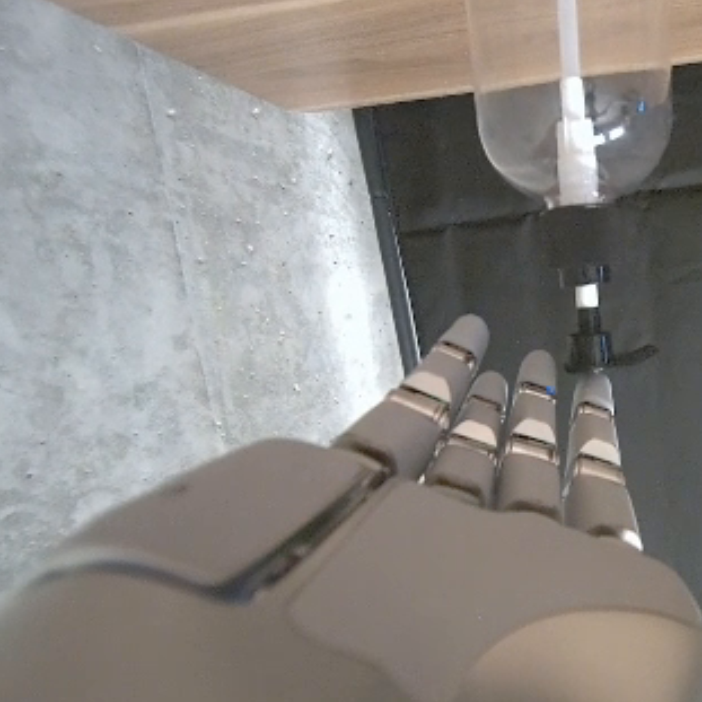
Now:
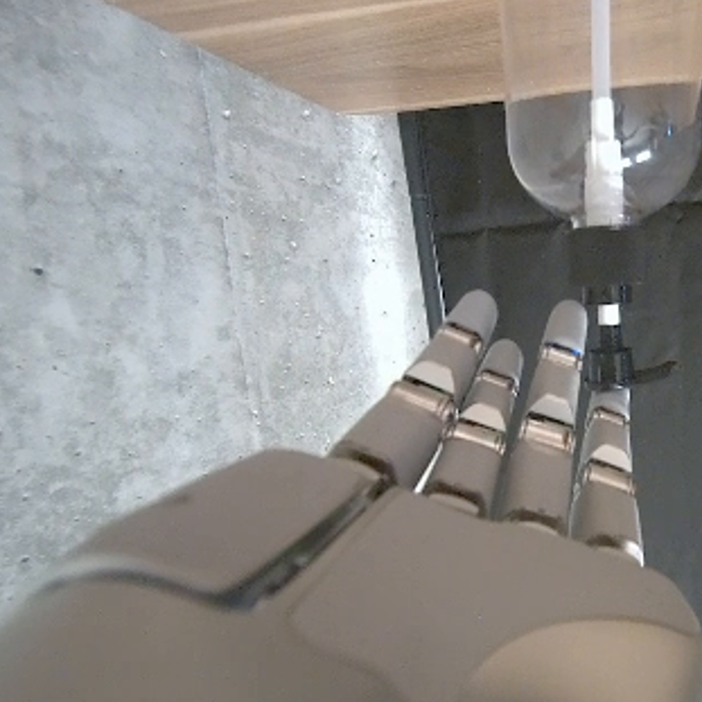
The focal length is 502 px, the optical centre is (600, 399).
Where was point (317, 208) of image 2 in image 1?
[272, 210]
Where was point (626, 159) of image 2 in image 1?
[599, 136]
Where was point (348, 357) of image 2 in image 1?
[314, 362]
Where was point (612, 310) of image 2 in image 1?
[591, 290]
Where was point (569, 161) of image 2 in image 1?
[541, 141]
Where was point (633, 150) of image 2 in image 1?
[606, 126]
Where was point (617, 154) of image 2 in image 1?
[589, 132]
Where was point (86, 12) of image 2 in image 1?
[10, 4]
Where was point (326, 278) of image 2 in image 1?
[285, 282]
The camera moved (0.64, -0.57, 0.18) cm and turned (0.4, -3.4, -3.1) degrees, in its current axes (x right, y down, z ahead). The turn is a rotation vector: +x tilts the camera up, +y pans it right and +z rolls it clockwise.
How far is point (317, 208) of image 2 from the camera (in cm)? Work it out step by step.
Same point in image 1: (272, 210)
Lens distortion: small, but non-square pixels can throw off triangulation
Estimated depth ≈ 54.5 cm
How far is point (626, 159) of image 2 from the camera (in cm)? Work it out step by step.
Same point in image 1: (599, 136)
Lens distortion: small, but non-square pixels can throw off triangulation
Estimated depth ≈ 16.9 cm
